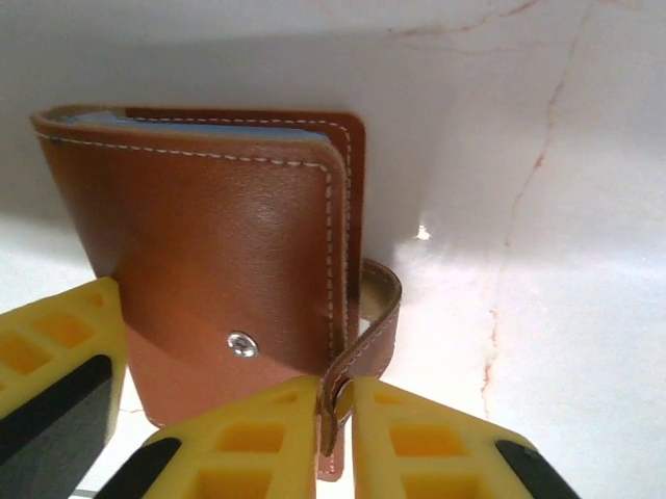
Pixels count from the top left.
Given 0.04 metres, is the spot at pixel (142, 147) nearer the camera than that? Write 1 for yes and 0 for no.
0
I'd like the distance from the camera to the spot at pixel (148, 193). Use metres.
0.092 metres.
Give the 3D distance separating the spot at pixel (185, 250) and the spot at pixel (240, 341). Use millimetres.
29 millimetres.
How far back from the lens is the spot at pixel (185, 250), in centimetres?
9.8 centimetres.
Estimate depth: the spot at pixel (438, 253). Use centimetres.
11.4 centimetres.
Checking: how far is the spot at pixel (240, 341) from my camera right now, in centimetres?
11.0 centimetres.
